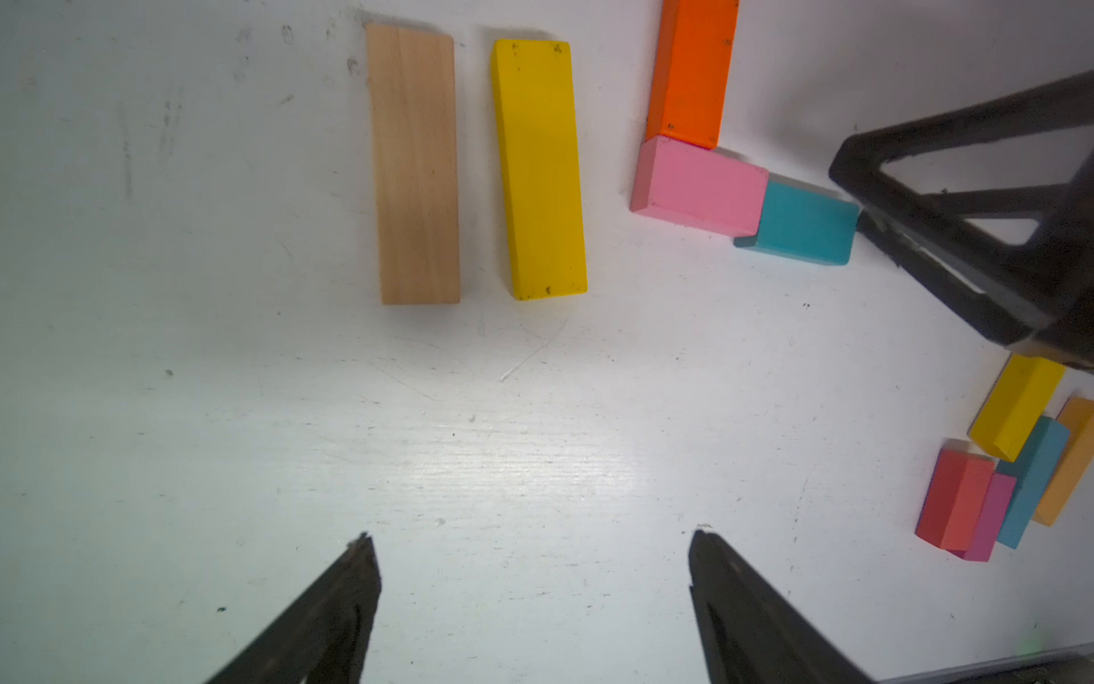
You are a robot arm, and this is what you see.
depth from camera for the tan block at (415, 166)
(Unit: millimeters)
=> approx. 139 millimeters
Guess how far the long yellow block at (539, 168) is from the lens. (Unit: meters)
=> approx. 0.149 meters
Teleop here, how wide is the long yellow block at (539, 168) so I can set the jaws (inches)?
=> approx. 1.2 inches
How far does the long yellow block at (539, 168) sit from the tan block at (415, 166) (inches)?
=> approx. 1.8 inches
